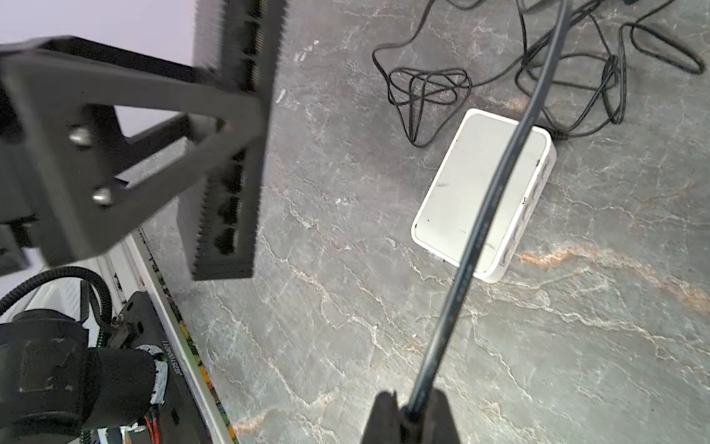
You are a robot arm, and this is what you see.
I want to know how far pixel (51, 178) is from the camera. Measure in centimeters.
Maybe 15.0 centimeters.
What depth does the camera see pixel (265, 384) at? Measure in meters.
Somewhere near 0.381 meters.
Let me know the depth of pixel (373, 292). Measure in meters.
The camera is 0.340 meters from pixel (373, 292).
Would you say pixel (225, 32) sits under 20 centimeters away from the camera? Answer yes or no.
Yes
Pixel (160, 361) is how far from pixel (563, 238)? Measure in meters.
0.381 meters
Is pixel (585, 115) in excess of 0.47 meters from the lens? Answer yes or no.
No
